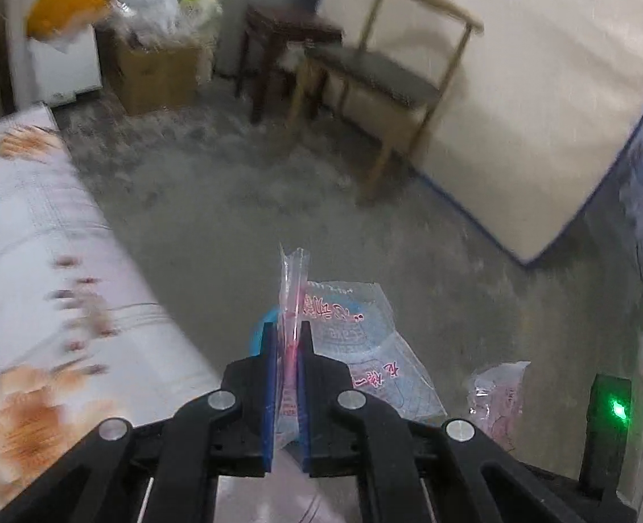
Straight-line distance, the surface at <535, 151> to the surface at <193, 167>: 47.3 inches.
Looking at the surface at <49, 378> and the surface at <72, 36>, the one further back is the surface at <72, 36>.
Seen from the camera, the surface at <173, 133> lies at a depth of 44.9 inches.
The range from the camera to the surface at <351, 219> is 43.7 inches.
